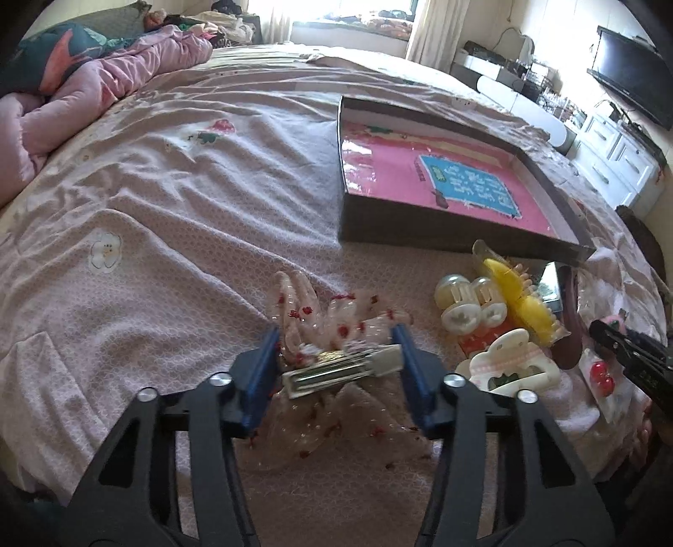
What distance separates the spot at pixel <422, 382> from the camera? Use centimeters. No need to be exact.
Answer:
approximately 8 cm
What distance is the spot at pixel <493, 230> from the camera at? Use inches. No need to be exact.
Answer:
approximately 7 in
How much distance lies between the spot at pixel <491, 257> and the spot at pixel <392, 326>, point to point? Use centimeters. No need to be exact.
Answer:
approximately 8 cm
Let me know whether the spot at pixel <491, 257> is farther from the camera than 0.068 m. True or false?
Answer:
true
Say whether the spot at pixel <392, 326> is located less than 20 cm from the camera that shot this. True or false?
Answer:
true
